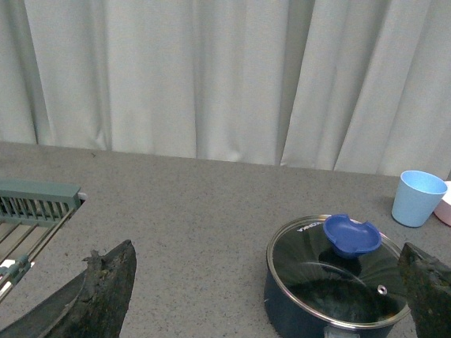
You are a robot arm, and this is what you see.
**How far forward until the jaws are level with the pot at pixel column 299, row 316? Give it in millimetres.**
The pot at pixel column 299, row 316: 138 millimetres.

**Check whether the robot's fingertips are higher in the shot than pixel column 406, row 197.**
No.

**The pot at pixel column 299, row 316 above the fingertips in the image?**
No.

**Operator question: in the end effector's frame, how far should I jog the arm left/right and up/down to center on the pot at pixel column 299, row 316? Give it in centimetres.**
Move the gripper 5.5 centimetres right and 20.3 centimetres down.

